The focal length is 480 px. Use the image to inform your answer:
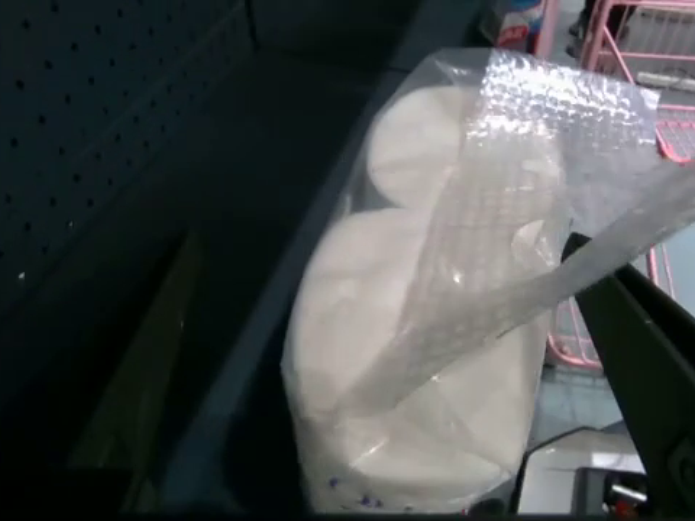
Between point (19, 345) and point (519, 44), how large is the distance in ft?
1.68

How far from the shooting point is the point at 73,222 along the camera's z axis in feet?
1.15

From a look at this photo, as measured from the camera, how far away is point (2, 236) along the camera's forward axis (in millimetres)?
303

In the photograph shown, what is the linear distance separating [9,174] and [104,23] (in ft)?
0.41

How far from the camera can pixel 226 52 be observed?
1.549 feet

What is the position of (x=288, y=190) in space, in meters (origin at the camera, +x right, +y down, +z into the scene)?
(-0.046, -0.056, 0.383)

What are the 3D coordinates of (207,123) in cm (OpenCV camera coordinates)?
(-12.7, -12.5, 44.1)

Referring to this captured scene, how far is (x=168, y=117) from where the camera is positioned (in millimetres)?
420

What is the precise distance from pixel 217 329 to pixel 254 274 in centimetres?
4.8

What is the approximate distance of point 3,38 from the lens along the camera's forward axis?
279 mm

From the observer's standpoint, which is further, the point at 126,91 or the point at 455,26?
the point at 455,26

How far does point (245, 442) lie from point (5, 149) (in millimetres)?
229

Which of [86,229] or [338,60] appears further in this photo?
[338,60]

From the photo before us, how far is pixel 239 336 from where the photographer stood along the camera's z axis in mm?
308

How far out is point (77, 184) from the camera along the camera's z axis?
1.143 feet

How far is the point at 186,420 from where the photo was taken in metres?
0.27

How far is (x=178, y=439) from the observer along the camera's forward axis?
0.27 m

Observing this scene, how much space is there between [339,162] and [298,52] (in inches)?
7.23

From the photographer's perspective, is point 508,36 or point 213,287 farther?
point 508,36

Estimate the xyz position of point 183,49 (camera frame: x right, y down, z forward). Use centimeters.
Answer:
(-14.2, -18.3, 41.9)

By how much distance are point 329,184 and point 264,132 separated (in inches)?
3.73
